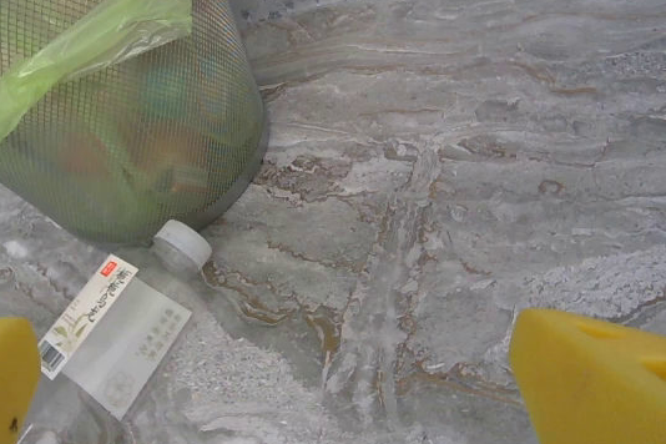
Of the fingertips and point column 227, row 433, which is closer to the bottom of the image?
Point column 227, row 433 is closer to the bottom edge than the fingertips.
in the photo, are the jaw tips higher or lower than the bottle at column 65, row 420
The jaw tips are higher in the photo.
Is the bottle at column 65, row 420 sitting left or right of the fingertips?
Confirmed: left.
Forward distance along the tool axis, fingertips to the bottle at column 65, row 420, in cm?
15 cm forward.
